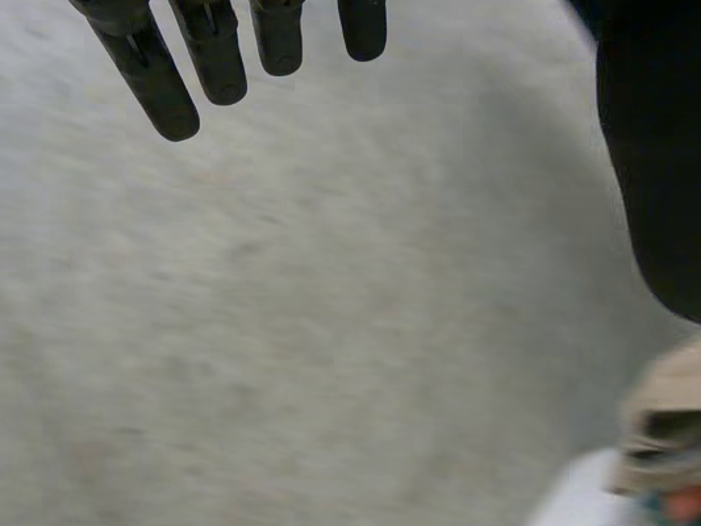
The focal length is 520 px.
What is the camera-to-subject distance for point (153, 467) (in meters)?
0.569

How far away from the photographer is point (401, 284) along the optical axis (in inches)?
33.04

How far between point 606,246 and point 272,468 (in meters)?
0.936

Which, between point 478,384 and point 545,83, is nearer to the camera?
point 478,384

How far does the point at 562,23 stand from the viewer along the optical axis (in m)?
1.577

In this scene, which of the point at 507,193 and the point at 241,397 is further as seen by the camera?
the point at 507,193

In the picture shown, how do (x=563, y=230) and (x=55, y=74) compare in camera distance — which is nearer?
(x=55, y=74)

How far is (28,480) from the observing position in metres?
0.516

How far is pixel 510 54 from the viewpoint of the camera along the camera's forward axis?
1331mm

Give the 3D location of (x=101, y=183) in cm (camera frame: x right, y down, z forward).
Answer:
(-31.5, -10.1, 67.1)

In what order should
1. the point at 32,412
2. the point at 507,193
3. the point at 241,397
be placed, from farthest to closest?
the point at 507,193 > the point at 241,397 > the point at 32,412

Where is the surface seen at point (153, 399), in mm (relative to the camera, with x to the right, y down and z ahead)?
(-222, 154, 596)

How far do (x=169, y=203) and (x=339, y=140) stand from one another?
33.2 centimetres

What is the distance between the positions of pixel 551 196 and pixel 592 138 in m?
0.345

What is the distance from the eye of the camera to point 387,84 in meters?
1.033

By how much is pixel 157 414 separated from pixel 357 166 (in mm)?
511

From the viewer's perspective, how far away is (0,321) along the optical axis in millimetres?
559

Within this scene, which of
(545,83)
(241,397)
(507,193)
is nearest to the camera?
(241,397)

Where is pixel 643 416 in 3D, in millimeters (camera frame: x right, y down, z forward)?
(307, 161, 523)

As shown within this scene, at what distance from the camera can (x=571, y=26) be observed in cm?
159.8

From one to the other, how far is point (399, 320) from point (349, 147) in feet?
1.047

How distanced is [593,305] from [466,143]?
437mm

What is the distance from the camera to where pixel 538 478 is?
0.810m
